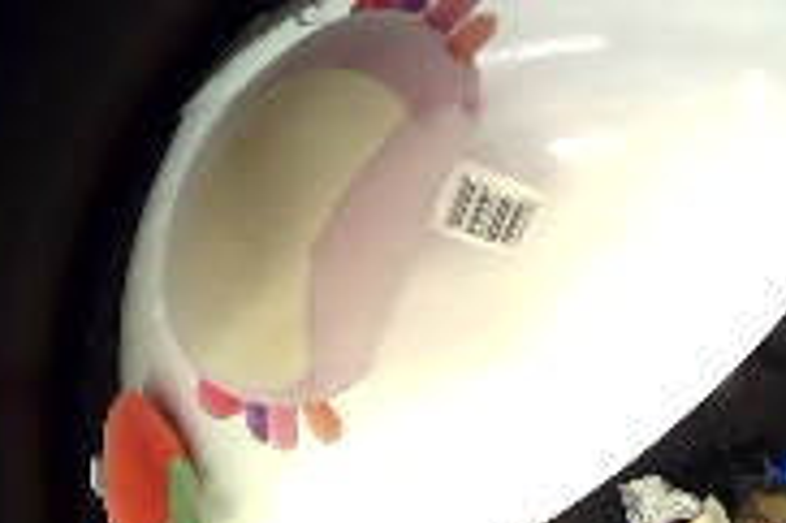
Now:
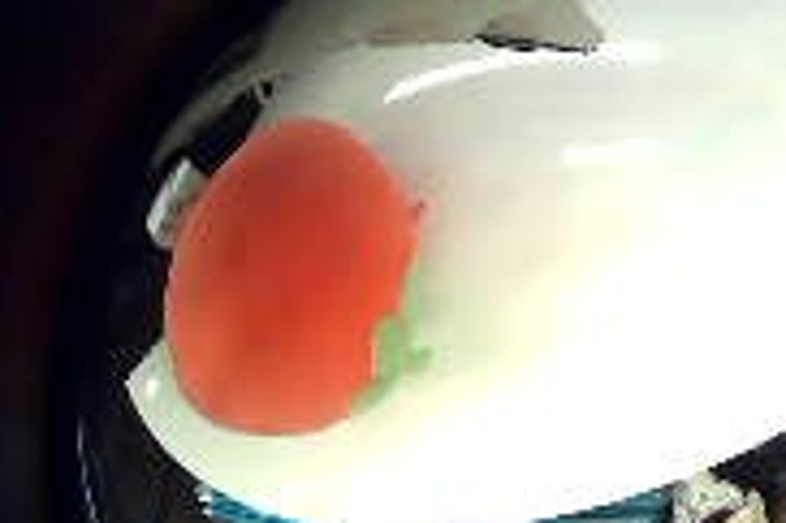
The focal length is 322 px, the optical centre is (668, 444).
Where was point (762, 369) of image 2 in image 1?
[466, 474]
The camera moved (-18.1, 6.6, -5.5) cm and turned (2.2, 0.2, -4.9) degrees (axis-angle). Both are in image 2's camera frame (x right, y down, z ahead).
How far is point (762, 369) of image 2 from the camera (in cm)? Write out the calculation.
Same point in image 1: (466, 474)
Lens distortion: too large to triangulate
Depth ≈ 21.8 cm
